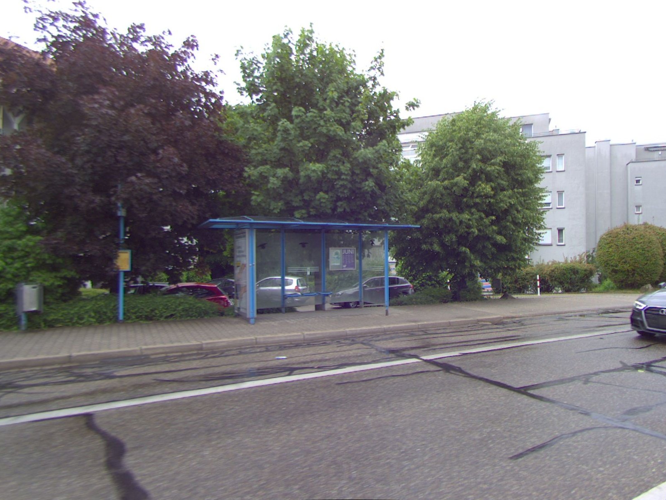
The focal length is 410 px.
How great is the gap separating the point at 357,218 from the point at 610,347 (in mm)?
7251

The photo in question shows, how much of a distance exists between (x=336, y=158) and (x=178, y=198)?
13.3ft

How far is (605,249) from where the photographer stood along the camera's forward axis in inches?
808

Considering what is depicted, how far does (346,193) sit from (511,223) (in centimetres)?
701

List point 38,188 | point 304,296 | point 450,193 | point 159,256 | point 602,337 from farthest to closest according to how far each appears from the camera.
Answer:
point 450,193 > point 304,296 > point 159,256 > point 38,188 > point 602,337

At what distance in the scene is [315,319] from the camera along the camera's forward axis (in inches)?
388

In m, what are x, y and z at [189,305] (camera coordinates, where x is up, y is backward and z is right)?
(-1.36, -10.73, -3.68)

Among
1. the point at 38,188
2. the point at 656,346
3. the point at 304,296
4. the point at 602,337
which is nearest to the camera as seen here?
the point at 656,346

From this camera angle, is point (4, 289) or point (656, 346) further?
point (4, 289)

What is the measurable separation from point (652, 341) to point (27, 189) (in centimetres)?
1334

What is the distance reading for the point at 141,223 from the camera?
31.9ft

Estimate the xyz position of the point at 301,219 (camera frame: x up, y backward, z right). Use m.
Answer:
(0.71, -10.01, -0.74)

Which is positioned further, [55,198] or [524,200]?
[524,200]

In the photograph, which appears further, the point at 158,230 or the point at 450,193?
the point at 450,193

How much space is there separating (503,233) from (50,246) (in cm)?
1344

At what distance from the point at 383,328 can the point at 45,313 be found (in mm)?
7309

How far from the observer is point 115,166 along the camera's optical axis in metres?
9.51

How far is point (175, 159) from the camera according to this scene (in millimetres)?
9510

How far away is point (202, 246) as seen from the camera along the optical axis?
13631mm

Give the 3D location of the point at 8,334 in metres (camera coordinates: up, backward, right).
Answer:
(-1.55, -8.12, -6.14)

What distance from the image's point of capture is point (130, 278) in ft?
36.4

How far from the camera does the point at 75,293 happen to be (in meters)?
9.82

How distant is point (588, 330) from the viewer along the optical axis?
27.5 ft
